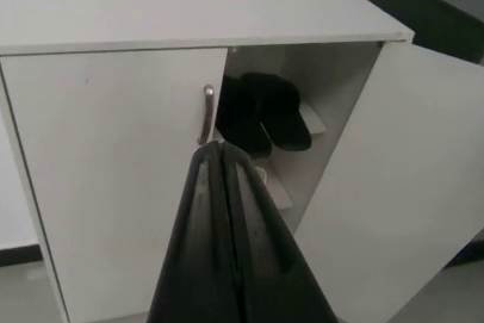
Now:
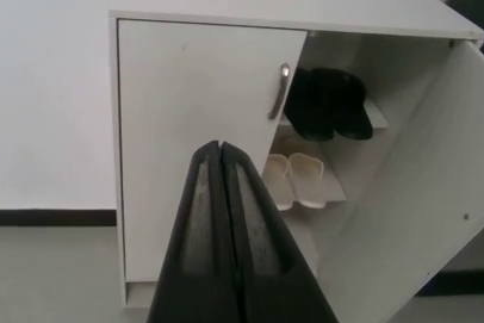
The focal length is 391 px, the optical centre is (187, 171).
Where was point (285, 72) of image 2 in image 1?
[209, 92]
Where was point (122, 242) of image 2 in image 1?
[57, 289]
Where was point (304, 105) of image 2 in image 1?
[237, 116]
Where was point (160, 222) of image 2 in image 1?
[97, 262]
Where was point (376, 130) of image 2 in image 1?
[314, 136]
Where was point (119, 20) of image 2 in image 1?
[0, 57]
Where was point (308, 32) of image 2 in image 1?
[228, 49]
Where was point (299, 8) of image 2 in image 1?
[216, 21]
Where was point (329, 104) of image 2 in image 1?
[264, 113]
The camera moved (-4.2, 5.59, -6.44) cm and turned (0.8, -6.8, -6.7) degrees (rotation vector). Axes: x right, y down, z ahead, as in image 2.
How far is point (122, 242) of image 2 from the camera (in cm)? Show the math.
In image 1: (57, 289)
Lens distortion: small
Corrected for the turn = (57, 289) rotated by (-0.8, 6.8, 6.7) degrees = (94, 278)
Parallax in y = 278 − 242 = 36 px
Pixels from centre = 278 − 171 = 107 px
Depth = (focal length × move down − pixels from centre × move ahead) / parallax = (391 × 5.59 − 107 × (-6.44)) / 36 = (2185.69 − (-689.08)) / 36 = 2874.77 / 36 = 79.9 cm
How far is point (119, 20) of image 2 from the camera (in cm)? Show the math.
In image 1: (0, 57)
Lens distortion: small
Corrected for the turn = (0, 57) rotated by (-0.8, 6.8, 6.7) degrees = (68, 51)
Parallax in x = 68 − 119 = -51 px
Pixels from centre = 68 − 187 = -119 px
Depth = (focal length × move right − pixels from centre × move ahead) / parallax = (391 × (-4.2) − (-119) × (-6.44)) / (-51) = (-1642.2 − 766.36) / (-51) = -2408.56 / (-51) = 47.2 cm
